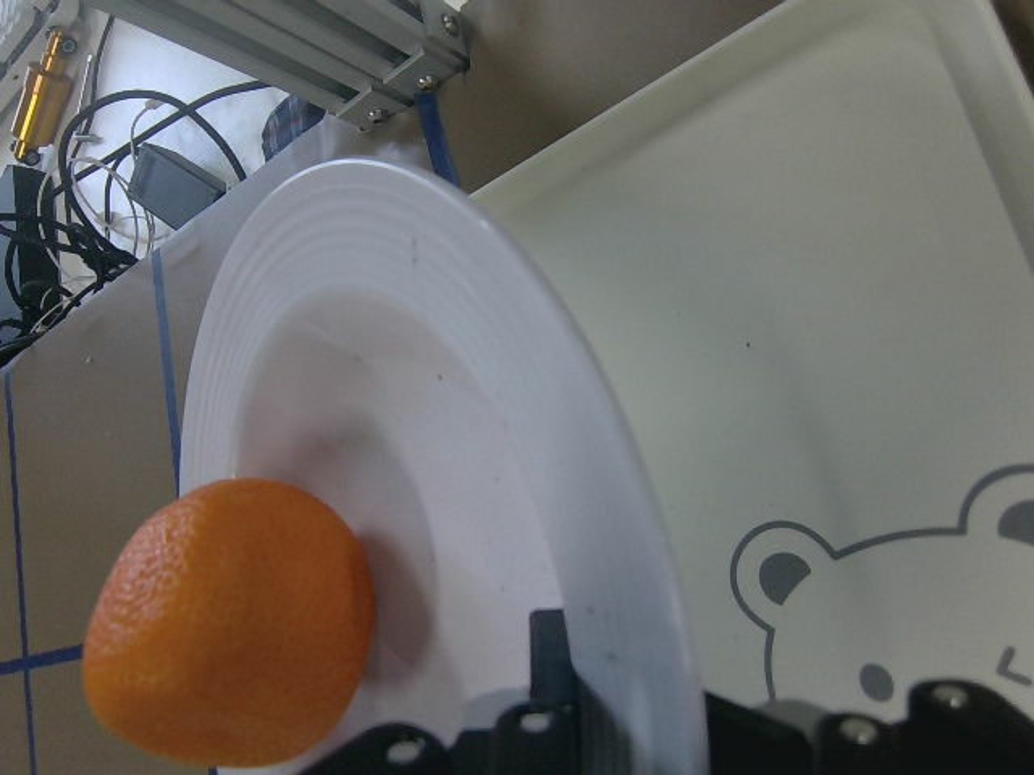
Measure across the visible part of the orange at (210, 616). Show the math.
True size ≈ 7.7 cm
Edges: (105, 586), (364, 660)
Size in pixels = sqrt((364 - 105)^2 + (660 - 586)^2) = 269 px
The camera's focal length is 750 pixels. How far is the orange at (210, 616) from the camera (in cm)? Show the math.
Distance = focal length * true size / size in pixels = 750 * 7.7 / 269 = 21.5 cm
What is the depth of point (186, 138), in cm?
56.7
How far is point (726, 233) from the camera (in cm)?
25.4
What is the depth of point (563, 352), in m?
0.12
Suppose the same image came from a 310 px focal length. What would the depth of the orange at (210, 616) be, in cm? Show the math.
Distance = focal length * true size / size in pixels = 310 * 7.7 / 269 = 8.9 cm
